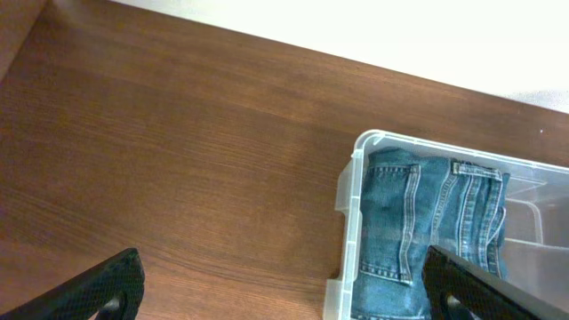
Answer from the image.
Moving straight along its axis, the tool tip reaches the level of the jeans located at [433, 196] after 23 cm.
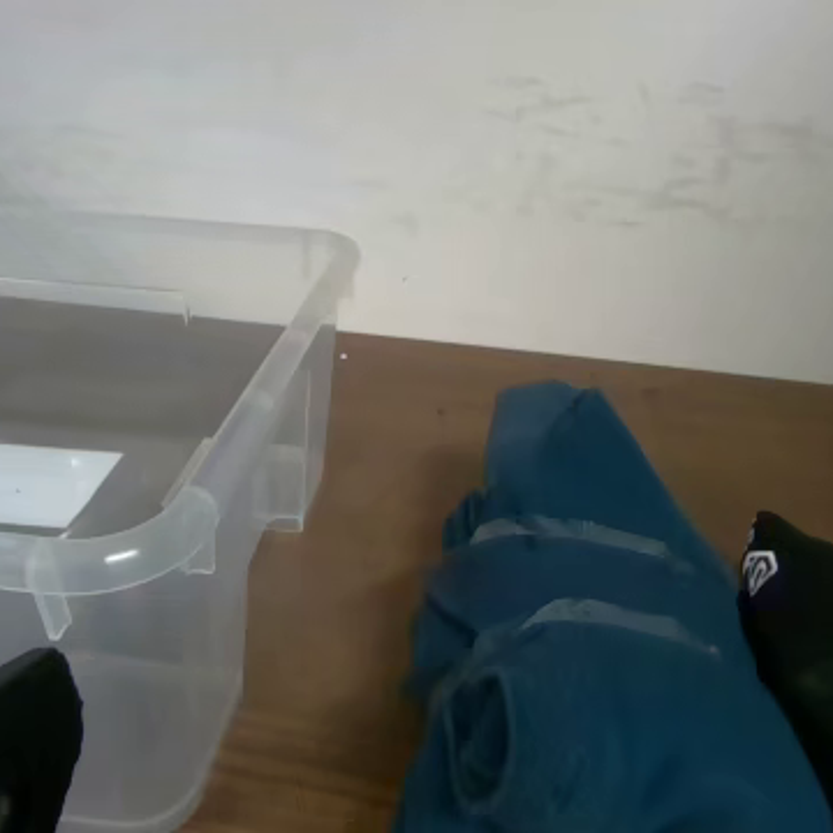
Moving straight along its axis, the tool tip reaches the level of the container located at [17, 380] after 35 cm.
